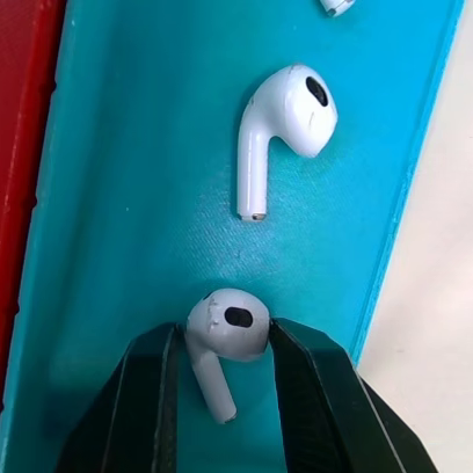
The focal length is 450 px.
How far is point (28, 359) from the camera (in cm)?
8.4
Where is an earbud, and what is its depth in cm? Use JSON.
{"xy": [225, 330], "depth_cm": 9.2}
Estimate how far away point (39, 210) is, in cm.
7.7
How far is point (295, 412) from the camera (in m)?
0.078
